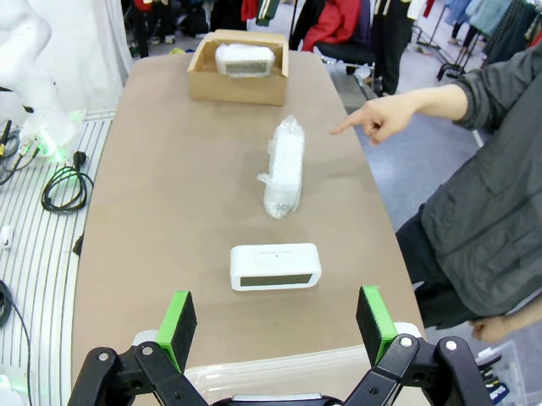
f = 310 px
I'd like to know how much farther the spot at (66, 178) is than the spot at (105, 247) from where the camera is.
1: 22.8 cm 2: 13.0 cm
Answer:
1
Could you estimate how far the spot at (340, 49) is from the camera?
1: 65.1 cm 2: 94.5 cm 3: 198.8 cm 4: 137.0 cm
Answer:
3
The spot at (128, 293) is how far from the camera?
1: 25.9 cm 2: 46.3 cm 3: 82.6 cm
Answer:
2
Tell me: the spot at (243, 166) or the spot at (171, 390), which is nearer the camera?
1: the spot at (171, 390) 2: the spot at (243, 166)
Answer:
1
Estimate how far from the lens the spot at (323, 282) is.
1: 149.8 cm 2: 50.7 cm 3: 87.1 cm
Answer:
2
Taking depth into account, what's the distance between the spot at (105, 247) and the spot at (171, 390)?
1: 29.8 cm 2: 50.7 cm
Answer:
2
